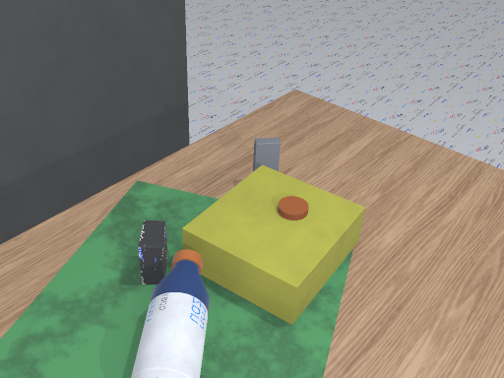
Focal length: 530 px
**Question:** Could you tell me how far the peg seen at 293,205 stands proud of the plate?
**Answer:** 0.7cm.

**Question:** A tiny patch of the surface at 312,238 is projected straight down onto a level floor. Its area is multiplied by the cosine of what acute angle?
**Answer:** 0 deg.

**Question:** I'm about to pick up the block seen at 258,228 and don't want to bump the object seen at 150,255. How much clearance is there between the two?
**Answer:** 1.8cm.

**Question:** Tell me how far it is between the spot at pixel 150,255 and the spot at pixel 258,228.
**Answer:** 11.0cm.

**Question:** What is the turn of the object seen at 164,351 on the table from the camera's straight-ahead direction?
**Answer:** 0 deg.

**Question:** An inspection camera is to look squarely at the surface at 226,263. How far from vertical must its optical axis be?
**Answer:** 90 deg.

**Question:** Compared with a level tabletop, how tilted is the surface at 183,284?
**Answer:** 10 deg.

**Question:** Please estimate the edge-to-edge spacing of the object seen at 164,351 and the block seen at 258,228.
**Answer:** 0.5cm.

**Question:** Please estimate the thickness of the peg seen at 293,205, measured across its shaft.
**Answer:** 3.2cm.

